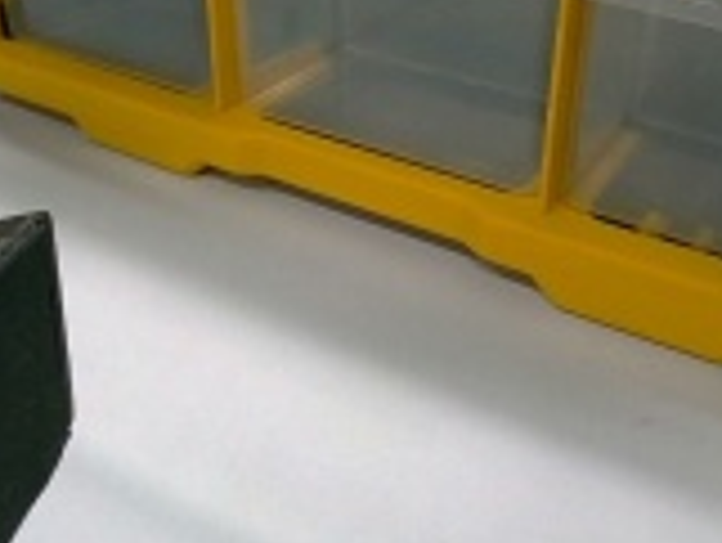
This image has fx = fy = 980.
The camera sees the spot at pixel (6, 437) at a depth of 0.09 m.
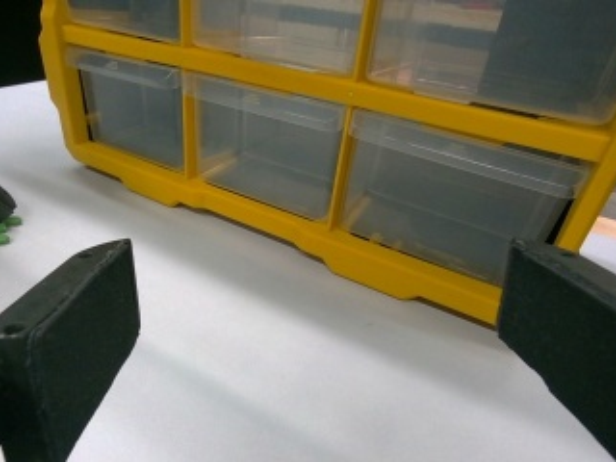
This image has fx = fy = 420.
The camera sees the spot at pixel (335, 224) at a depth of 0.28 m.
